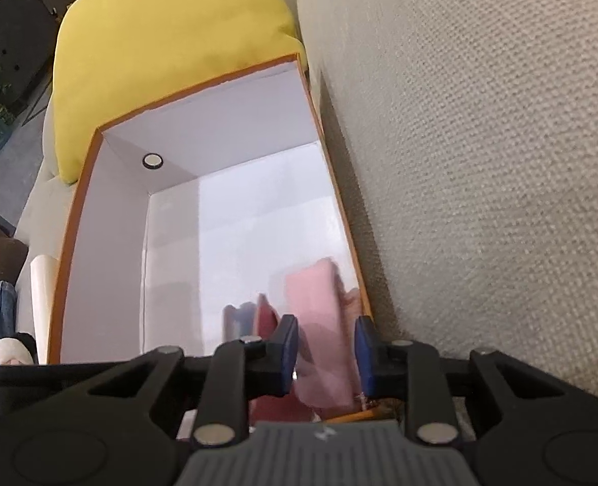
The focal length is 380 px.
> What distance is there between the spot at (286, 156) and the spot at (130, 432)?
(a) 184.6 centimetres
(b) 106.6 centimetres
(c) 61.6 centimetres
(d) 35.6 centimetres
(d)
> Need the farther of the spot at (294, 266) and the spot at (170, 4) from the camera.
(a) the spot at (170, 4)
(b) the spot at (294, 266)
(a)
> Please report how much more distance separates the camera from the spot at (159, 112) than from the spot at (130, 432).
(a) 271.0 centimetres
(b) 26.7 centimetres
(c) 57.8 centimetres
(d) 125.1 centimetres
(b)
